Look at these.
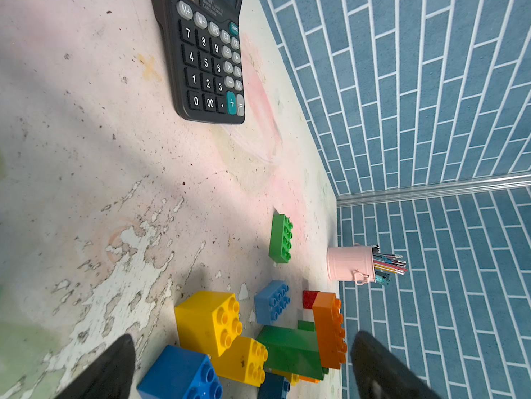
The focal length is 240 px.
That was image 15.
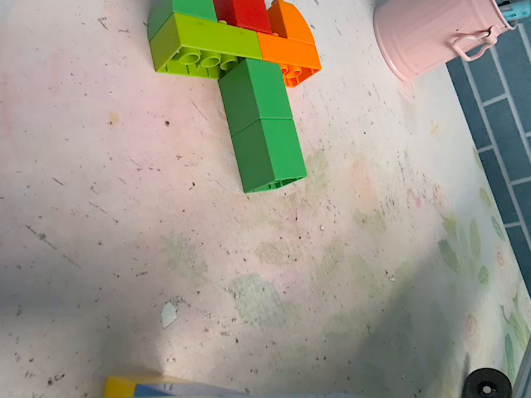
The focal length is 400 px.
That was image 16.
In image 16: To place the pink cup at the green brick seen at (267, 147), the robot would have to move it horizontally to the left in the image.
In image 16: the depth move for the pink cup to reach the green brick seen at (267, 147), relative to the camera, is closer
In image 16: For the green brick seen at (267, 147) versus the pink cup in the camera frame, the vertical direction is down.
